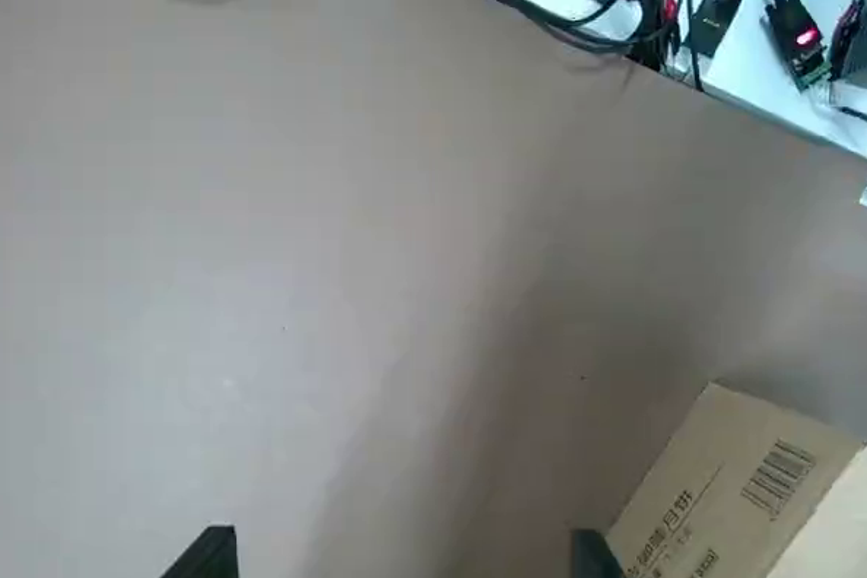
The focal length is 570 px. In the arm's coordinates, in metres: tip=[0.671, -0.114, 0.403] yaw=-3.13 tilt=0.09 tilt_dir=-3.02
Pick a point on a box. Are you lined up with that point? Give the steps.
Box: at (764, 520)
Where the gripper would land: (398, 358)
Error right in the image ≈ 0.270 m
Error up in the image ≈ -0.106 m
Image right, in the arm's axes = (cos(yaw), sin(yaw)) = (cos(-3.13), sin(-3.13)) = (-1.000, -0.012)
Image up, in the arm's axes = (-sin(yaw), cos(yaw)) = (0.012, -1.000)
Move = error right * image right + error up * image up = 0.270 * (-1.000, -0.012) + (-0.106) * (0.012, -1.000) = (-0.271, 0.103) m
Goal = tip + move = (0.671, -0.114) + (-0.271, 0.103) = (0.400, -0.011) m
Distance to move = sqrt((-0.271)^2 + 0.103^2) = 0.290 m
Lined up (within 0.02 m)? 0.290 >= 0.02, so no
